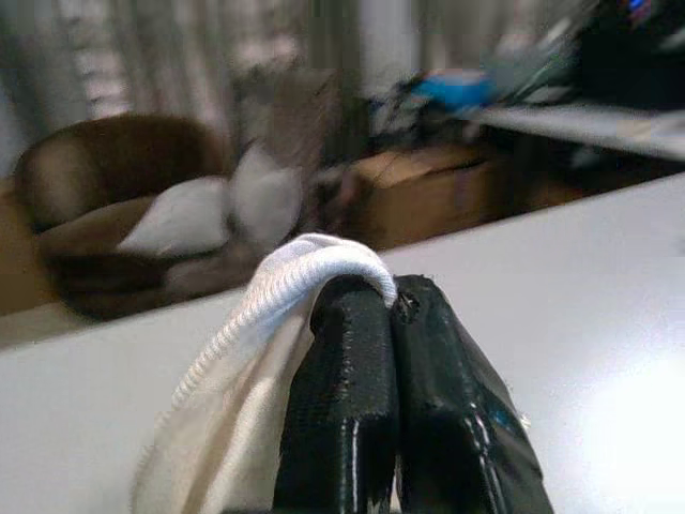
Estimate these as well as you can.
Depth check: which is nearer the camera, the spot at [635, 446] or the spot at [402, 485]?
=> The spot at [402, 485].
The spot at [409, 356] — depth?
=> 68 millimeters.
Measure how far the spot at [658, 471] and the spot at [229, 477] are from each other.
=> 296 millimeters.
